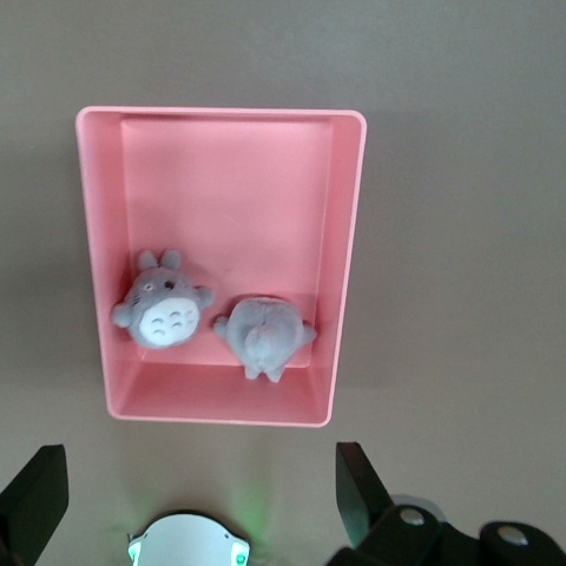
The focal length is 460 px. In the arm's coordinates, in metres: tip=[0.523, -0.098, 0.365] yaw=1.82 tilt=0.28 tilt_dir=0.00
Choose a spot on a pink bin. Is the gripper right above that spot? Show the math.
Pink bin: pixel (218, 153)
Spot straight below the gripper: (241, 213)
Gap right in the picture ≈ -0.023 m
Gap up in the picture ≈ 0.064 m
Picture right, in the arm's axes = (cos(yaw), sin(yaw)) = (cos(1.82), sin(1.82)) = (-0.247, 0.969)
Picture up, in the arm's axes = (-sin(yaw), cos(yaw)) = (-0.969, -0.247)
Move = gap right × picture right + gap up × picture up = -0.023 × (-0.247, 0.969) + 0.064 × (-0.969, -0.247) = (-0.056, -0.038) m
Target = tip + move = (0.523, -0.098) + (-0.056, -0.038) = (0.467, -0.136) m
Distance to move = √((-0.056)² + (-0.038)²) = 0.068 m
Lined up (within 0.02 m)? 0.068 ≥ 0.02, so no
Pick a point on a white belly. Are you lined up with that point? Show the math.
White belly: pixel (163, 311)
Spot straight below the gripper: (241, 213)
Gap right in the picture ≈ -0.078 m
Gap up in the picture ≈ -0.089 m
Picture right, in the arm's axes = (cos(yaw), sin(yaw)) = (cos(1.82), sin(1.82)) = (-0.247, 0.969)
Picture up, in the arm's axes = (-sin(yaw), cos(yaw)) = (-0.969, -0.247)
Move = gap right × picture right + gap up × picture up = -0.078 × (-0.247, 0.969) + (-0.089) × (-0.969, -0.247) = (0.106, -0.054) m
Target = tip + move = (0.523, -0.098) + (0.106, -0.054) = (0.629, -0.152) m
Distance to move = √(0.106² + (-0.054)²) = 0.119 m
Lined up (within 0.02 m)? 0.119 ≥ 0.02, so no
